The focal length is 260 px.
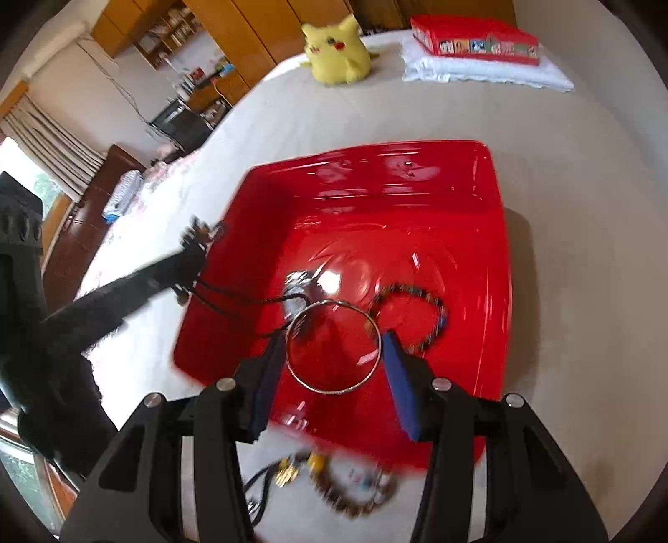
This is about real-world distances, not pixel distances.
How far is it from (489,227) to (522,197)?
0.199 feet

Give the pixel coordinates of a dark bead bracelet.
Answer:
(434,302)

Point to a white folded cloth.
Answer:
(484,72)

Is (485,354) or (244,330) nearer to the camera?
(485,354)

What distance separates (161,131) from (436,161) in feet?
8.191

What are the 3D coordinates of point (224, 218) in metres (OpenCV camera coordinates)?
(-0.113, -0.057, 0.242)

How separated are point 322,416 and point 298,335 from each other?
0.251 ft

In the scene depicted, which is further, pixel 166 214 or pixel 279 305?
pixel 166 214

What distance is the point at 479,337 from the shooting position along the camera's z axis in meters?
0.167

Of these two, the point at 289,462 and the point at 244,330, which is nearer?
the point at 289,462

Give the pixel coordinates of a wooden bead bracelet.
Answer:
(355, 499)

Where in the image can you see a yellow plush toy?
[334,52]

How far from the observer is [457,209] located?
0.717 ft

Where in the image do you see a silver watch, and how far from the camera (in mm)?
[299,282], 224 mm

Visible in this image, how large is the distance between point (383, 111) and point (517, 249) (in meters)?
0.287

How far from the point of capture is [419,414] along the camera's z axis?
0.066 metres

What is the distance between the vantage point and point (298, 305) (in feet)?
0.727

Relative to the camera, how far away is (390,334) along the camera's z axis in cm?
11.3

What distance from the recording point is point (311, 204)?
0.290m

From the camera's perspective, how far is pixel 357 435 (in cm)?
17.1

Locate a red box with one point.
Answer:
(474, 40)

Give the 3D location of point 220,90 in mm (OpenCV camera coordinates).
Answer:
(-1070, -1713, 1761)

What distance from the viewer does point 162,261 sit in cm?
12.0
